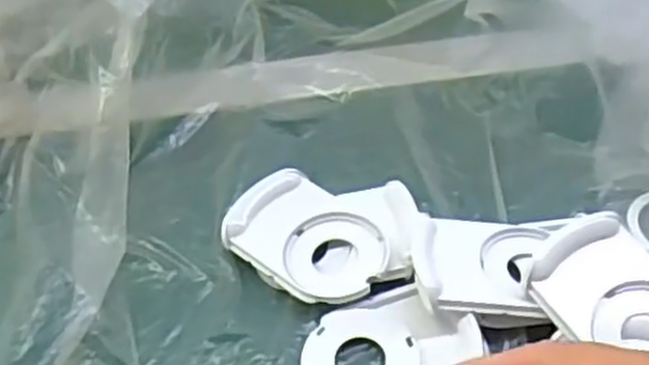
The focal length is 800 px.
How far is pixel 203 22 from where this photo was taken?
1.472 ft

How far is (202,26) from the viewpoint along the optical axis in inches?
17.70

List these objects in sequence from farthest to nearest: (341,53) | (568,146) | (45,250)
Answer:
(341,53) → (568,146) → (45,250)

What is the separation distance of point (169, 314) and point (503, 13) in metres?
0.26

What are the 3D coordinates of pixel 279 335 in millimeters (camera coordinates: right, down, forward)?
(-21, 72, 377)

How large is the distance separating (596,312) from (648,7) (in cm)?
27.4

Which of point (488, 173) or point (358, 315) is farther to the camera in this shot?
point (488, 173)

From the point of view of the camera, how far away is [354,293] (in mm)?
382

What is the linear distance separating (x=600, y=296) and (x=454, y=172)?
117 mm

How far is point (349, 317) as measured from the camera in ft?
1.25

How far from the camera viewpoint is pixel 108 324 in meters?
0.39

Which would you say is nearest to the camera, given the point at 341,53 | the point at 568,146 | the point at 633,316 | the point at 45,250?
the point at 633,316

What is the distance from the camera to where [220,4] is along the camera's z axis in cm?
45.8

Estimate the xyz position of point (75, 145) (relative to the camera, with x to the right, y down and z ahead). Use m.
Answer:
(-0.133, -0.020, 0.430)

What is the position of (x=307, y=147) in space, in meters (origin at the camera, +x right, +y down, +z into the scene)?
(-0.010, -0.020, 0.468)

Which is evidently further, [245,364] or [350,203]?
[350,203]

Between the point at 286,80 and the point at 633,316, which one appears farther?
the point at 286,80

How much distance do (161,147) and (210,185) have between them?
0.05 meters

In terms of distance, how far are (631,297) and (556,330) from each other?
3.7 cm

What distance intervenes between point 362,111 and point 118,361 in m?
0.20

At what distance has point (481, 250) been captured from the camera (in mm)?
390

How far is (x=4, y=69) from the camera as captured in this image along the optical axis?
484mm

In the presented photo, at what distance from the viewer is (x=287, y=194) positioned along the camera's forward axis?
423 millimetres
